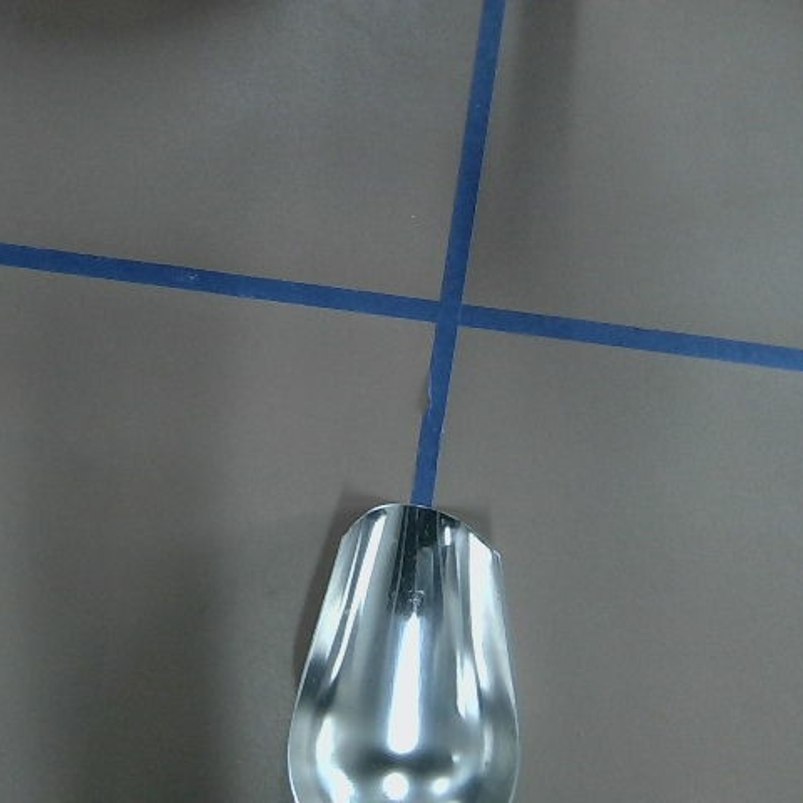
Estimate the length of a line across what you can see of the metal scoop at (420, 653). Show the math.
Real span ≈ 9.0 cm
Edges: (308, 653), (509, 653)
Span in the image = 509 − 308 = 201 px
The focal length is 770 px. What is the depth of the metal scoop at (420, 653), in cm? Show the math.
Depth = focal length × real span ÷ span in the image = 770 × 9.0 ÷ 201 = 34.5 cm
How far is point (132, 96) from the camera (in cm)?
35.2
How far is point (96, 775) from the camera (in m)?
0.36
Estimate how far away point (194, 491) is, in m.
0.36
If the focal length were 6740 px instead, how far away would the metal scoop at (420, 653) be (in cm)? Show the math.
Depth = focal length × real span ÷ span in the image = 6740 × 9.0 ÷ 201 = 301.8 cm
